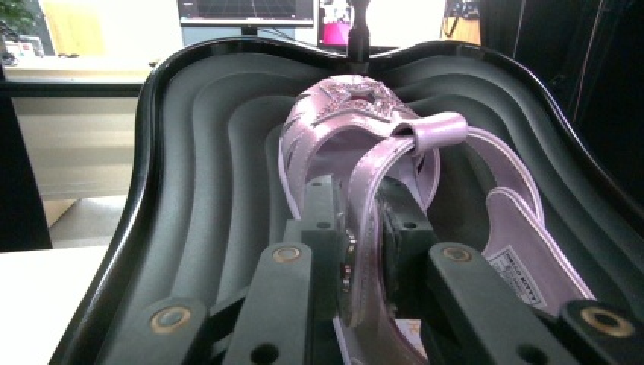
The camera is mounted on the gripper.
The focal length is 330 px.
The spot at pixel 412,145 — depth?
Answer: approx. 9.4 centimetres
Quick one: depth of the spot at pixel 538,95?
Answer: approx. 23.7 centimetres
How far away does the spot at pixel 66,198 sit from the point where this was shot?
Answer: approx. 113.4 centimetres
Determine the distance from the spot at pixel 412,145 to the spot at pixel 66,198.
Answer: approx. 138.8 centimetres
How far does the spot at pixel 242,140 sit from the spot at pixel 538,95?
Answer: approx. 21.2 centimetres
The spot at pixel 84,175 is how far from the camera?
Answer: approx. 110.1 centimetres
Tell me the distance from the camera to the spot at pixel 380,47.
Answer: approx. 155.1 centimetres
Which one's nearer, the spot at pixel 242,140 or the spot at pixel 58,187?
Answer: the spot at pixel 242,140
